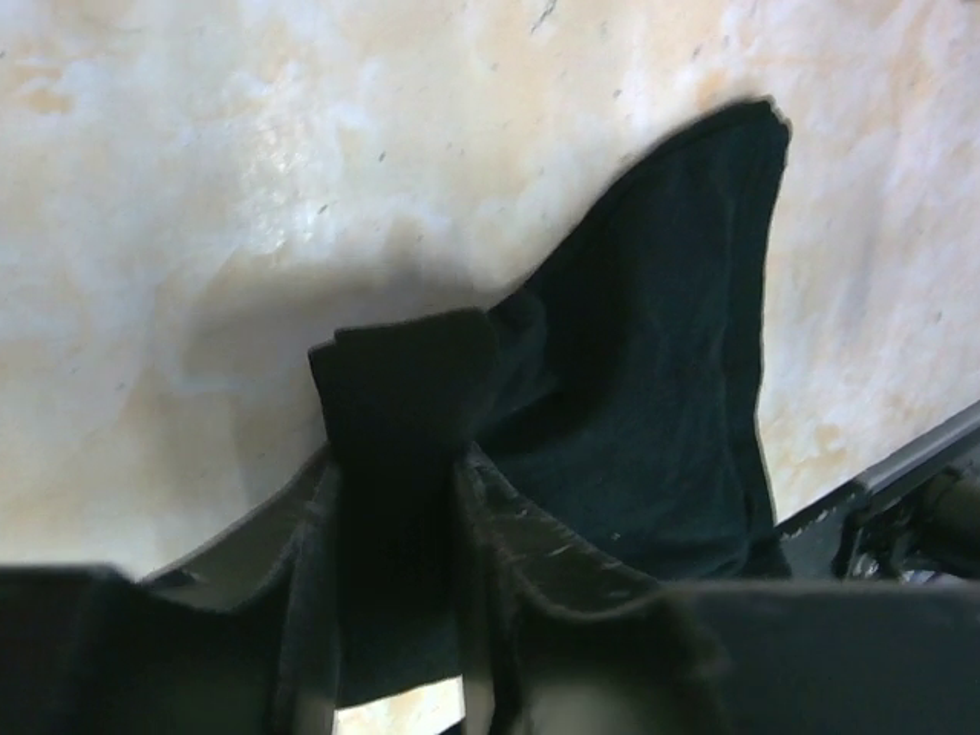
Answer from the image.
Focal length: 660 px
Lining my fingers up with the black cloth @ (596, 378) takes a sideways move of 60 millimetres to the right.
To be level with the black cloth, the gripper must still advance 46 millimetres.
